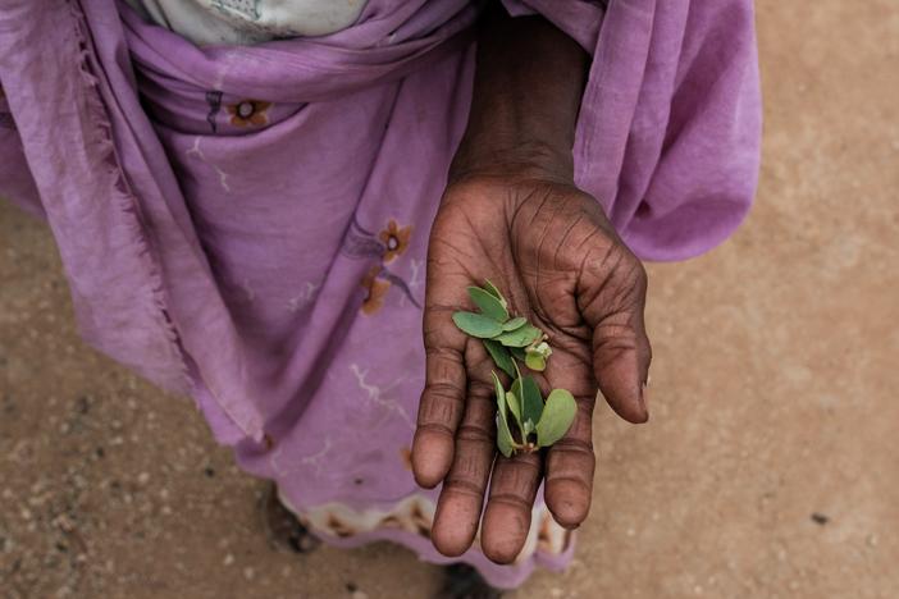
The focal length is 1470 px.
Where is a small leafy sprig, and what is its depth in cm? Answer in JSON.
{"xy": [524, 388], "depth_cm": 63.3}
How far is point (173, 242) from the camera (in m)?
0.713
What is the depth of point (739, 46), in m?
0.692
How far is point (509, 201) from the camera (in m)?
0.647
